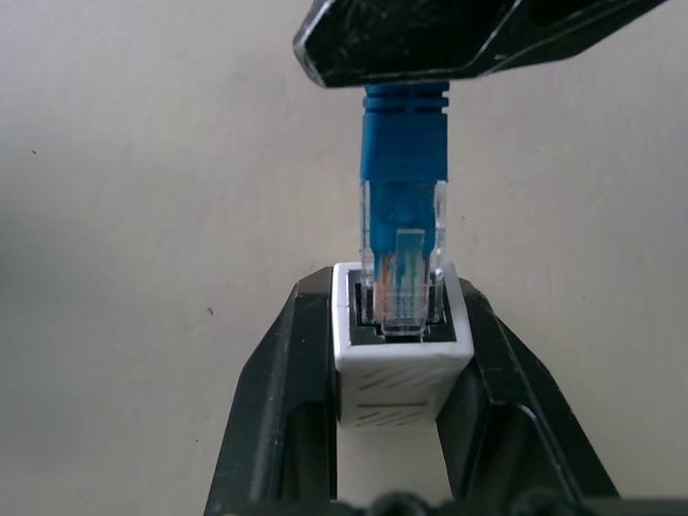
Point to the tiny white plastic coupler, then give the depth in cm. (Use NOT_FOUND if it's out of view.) x=400, y=348, 6.6cm
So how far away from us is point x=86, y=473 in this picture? 8.7cm
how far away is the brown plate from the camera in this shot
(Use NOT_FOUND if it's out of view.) NOT_FOUND
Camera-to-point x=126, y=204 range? 10.9cm
